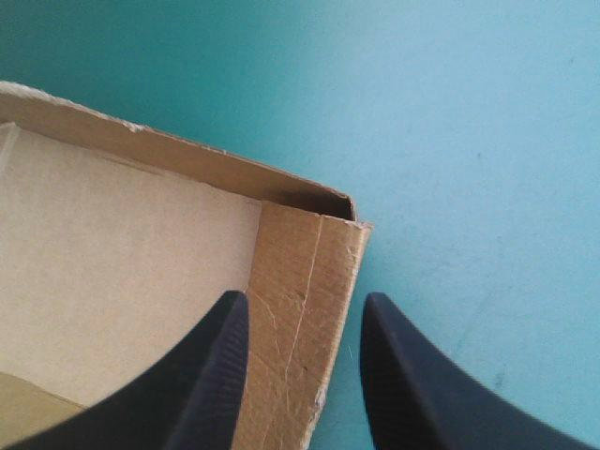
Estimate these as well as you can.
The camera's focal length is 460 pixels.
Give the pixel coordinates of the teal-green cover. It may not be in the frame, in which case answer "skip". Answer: (468, 141)
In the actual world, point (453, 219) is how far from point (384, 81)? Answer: 10.9 centimetres
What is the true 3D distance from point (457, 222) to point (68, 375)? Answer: 29.2 centimetres
